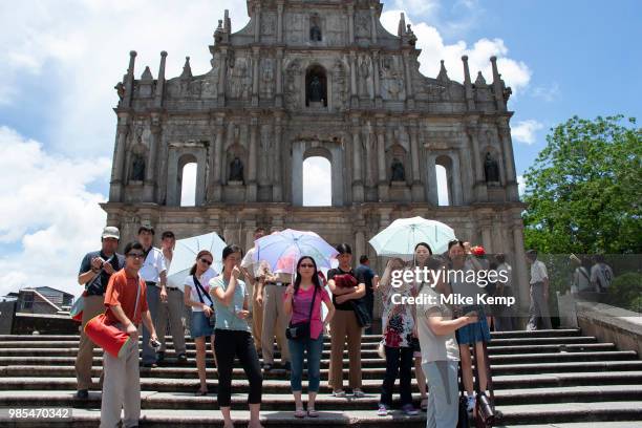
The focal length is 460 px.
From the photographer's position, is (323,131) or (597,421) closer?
(597,421)

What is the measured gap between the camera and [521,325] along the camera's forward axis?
13883 mm

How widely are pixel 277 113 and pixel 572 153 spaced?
59.4 feet

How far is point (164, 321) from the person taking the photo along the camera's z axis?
7297 millimetres

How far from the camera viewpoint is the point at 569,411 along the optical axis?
5418mm

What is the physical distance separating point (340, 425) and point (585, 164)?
26178 mm

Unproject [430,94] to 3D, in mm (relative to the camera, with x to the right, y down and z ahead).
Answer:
(5032, -5466, 21141)

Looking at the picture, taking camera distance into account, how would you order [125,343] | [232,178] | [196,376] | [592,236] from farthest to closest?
[592,236]
[232,178]
[196,376]
[125,343]

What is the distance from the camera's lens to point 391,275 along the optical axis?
5598 millimetres

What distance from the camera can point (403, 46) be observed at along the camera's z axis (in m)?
21.5

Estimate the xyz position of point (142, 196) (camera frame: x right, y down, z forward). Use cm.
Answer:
(-730, -71, 1880)

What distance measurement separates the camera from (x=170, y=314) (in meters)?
7.39

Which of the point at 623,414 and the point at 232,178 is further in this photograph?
the point at 232,178

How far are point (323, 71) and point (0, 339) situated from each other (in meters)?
16.6

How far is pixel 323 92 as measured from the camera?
71.0 feet

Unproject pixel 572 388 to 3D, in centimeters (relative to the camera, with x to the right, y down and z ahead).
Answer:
(352, 245, 645)

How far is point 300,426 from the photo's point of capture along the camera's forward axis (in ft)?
16.4

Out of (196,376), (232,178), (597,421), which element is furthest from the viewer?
(232,178)

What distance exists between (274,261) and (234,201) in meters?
12.0

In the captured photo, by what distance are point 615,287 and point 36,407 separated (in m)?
10.2

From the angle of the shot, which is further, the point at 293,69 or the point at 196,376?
the point at 293,69

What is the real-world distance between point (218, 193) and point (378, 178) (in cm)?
660

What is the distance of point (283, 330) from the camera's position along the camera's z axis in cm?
721
